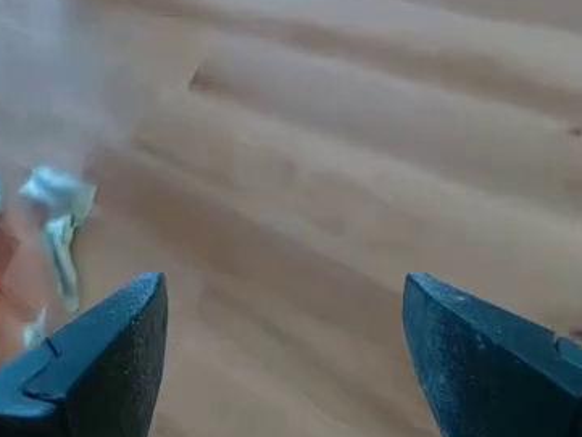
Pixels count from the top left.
The depth of the spot at (573, 76) is 25 cm.
The depth of the spot at (465, 99) is 26 cm.
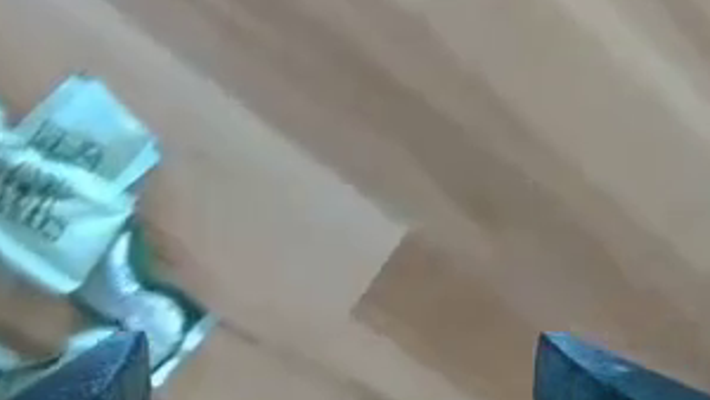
The depth of the spot at (20, 342) is 22 cm.
The depth of the spot at (441, 53) is 25 cm.
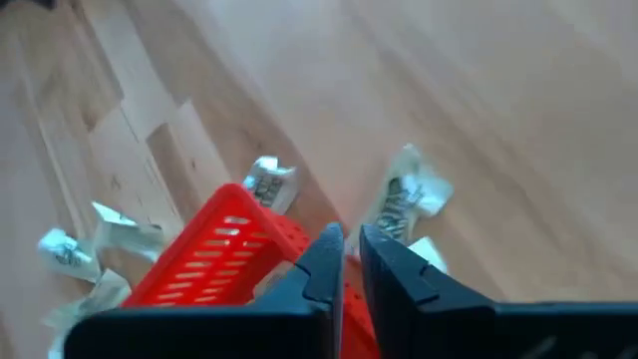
The depth of the spot at (601, 290) is 12 cm.
The depth of the spot at (365, 113) is 17 cm.
